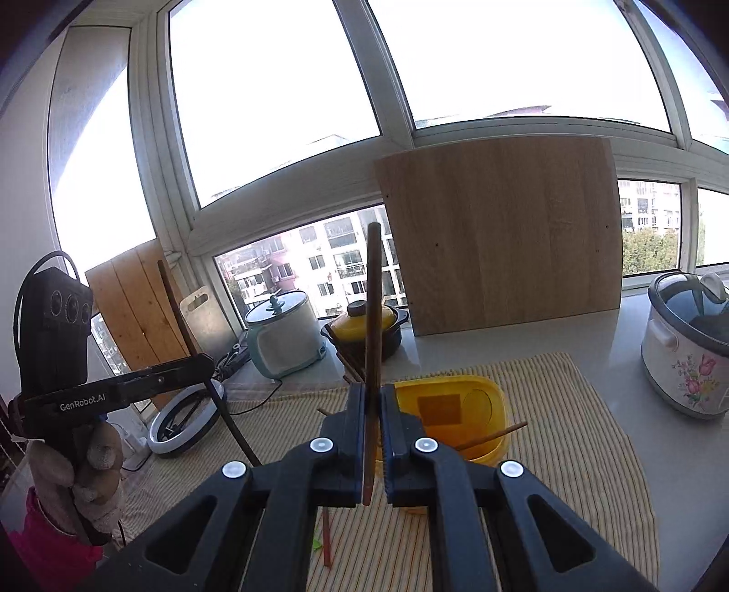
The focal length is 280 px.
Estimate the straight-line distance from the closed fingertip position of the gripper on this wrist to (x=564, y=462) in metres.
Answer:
0.33

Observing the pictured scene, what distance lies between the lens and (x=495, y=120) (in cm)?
47.8

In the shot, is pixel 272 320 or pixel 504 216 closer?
pixel 504 216

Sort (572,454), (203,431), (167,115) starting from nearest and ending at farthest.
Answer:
(572,454) → (203,431) → (167,115)

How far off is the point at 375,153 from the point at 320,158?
0.13 metres

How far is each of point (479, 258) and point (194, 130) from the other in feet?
2.94

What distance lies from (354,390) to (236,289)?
88.6cm

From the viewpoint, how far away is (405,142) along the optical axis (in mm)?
523

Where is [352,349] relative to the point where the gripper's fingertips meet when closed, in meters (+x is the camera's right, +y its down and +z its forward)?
(-0.032, 0.036, 0.459)

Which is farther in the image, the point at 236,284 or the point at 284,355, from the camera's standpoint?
the point at 236,284

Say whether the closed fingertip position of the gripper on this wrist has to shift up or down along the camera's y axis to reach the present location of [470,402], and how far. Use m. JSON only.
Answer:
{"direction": "down", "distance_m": 0.063}

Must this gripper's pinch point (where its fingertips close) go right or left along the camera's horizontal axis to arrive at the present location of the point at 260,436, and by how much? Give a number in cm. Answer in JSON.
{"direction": "left", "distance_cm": 20.3}

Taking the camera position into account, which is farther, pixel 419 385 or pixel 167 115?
pixel 167 115

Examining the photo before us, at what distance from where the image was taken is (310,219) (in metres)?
0.67

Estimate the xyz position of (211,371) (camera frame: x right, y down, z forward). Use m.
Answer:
(-0.106, 0.039, 0.168)

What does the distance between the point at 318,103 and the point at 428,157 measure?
313 millimetres

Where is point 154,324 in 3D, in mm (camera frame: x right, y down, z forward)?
(-583, 26, 609)

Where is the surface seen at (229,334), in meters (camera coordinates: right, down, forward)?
(-0.468, 0.067, 0.876)

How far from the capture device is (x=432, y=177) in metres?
0.52

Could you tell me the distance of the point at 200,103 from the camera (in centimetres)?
56.1

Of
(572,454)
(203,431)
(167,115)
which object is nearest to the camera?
(572,454)

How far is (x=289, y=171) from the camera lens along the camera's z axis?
23.65 inches

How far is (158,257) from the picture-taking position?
64.2 cm

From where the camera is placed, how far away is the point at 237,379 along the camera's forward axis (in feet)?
2.26

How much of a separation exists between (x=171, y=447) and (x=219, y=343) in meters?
0.45

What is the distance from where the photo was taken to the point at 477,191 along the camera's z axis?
0.50 metres

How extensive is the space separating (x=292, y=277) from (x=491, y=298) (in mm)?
552
